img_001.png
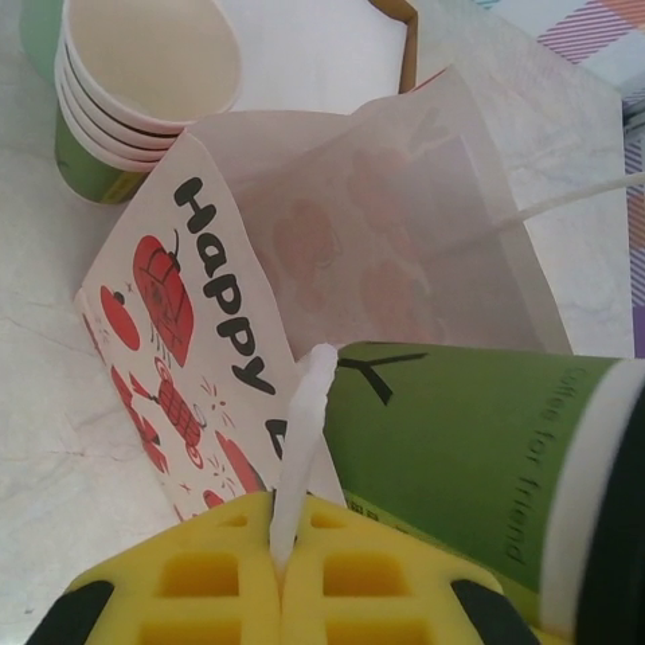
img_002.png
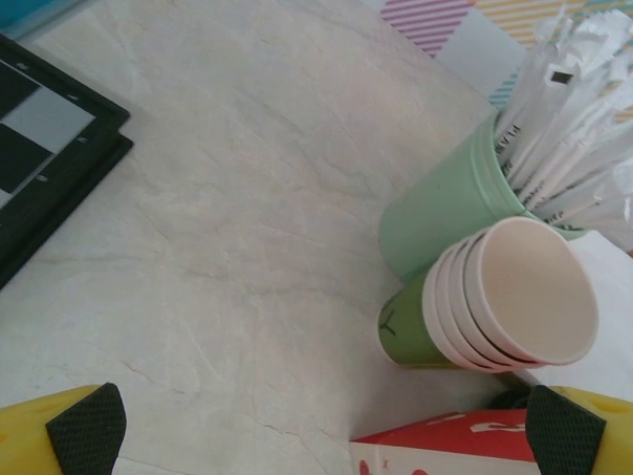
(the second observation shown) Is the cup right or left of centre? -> Right
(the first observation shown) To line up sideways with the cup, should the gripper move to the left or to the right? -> Left
